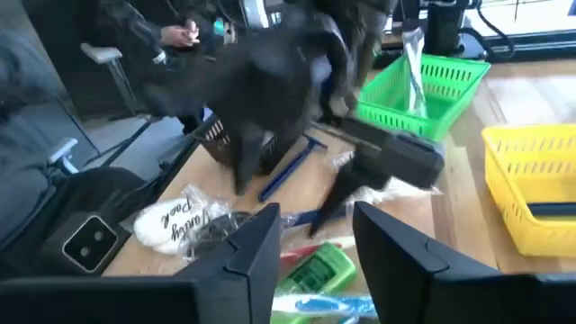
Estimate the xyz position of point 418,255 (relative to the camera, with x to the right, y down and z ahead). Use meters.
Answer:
(0.028, 0.021, 0.066)

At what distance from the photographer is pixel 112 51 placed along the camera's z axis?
1.184 metres

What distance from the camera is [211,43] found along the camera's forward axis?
136.1 centimetres

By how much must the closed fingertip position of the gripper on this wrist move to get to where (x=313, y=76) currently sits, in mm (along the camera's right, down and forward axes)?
(-1, -60, 31)

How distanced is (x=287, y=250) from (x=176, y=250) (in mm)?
111

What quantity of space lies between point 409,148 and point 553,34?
0.514m

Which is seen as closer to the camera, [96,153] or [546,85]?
[546,85]

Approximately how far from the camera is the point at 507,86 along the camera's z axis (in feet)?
1.360

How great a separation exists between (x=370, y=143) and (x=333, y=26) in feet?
0.221

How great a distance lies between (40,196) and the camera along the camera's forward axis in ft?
2.025

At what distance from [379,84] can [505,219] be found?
21.6 cm

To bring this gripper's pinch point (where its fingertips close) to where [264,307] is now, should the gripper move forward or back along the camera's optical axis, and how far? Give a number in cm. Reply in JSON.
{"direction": "back", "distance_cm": 3.3}

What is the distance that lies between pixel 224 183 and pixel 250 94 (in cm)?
23.2

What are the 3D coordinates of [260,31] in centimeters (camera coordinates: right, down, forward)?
(-1.7, -6.6, 14.7)

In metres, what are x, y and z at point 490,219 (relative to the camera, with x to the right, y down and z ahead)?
(0.179, 0.051, 0.263)

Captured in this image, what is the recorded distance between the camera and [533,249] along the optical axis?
22.3cm

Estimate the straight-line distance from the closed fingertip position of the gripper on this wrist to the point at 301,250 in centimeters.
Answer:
17.1

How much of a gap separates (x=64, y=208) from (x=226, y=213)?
1.699ft

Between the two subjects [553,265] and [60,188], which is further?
[60,188]

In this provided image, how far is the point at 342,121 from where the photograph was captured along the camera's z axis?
7.43 inches

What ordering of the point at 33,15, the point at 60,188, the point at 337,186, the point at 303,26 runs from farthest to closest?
the point at 33,15 > the point at 60,188 > the point at 337,186 > the point at 303,26

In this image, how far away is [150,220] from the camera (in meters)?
0.300

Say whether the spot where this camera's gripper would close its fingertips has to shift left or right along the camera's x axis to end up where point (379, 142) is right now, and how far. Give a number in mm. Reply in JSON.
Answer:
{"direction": "right", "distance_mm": 38}

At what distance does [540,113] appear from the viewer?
359mm

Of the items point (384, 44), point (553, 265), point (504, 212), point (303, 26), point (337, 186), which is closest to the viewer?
point (303, 26)

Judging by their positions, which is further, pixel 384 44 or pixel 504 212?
pixel 384 44

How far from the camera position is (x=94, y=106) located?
7.510ft
